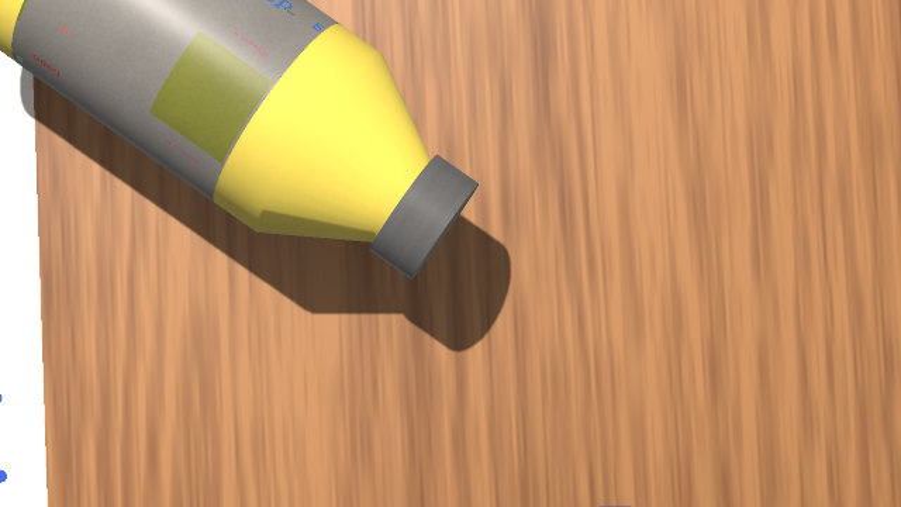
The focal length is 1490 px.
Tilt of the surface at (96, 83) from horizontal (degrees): 48
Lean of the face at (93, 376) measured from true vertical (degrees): 90
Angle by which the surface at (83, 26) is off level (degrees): 24
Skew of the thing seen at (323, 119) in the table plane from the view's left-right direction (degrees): 35
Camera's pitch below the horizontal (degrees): 87
